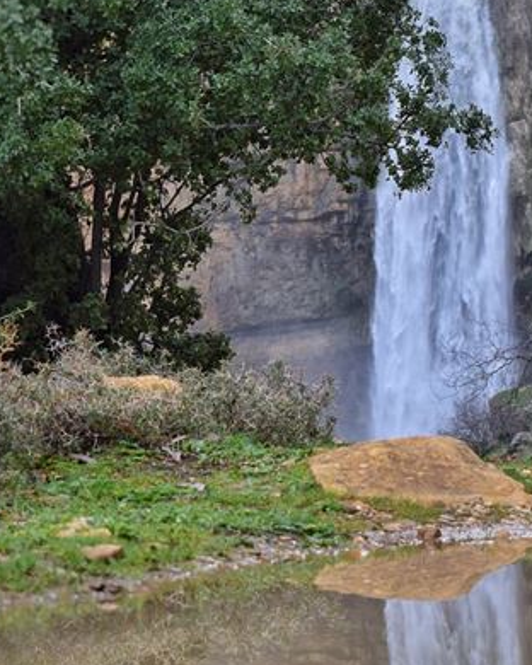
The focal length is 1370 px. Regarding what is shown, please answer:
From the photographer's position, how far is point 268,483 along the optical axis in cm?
1040

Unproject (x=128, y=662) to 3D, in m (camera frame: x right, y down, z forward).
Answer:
(-0.60, 1.44, 6.00)

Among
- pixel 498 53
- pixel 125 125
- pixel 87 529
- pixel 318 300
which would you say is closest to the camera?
pixel 87 529

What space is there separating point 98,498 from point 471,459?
3.30 m

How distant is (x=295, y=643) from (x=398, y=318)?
3074 cm

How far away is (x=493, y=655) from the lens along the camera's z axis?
623cm

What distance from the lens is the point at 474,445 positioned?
24879 millimetres

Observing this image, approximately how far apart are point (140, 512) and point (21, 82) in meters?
3.31

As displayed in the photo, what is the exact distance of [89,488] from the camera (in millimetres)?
9674

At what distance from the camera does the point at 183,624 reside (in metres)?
6.71

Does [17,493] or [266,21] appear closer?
[17,493]

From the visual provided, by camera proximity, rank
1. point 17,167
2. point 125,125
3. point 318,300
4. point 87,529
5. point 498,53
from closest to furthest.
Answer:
point 87,529, point 17,167, point 125,125, point 498,53, point 318,300

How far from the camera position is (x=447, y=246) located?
118 feet

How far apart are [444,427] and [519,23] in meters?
13.2

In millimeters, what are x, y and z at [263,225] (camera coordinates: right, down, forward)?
(-86, -3539, 45579)

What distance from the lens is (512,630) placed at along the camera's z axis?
22.0 ft

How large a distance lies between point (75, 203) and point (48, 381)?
3.27 m

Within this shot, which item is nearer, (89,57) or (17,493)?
(17,493)

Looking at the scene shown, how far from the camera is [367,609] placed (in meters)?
7.09

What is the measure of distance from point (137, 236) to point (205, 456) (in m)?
5.39

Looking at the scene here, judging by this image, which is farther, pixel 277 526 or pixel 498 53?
pixel 498 53

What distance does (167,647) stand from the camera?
247 inches

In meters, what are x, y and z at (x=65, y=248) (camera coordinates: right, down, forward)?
(-2.10, -0.88, 14.31)
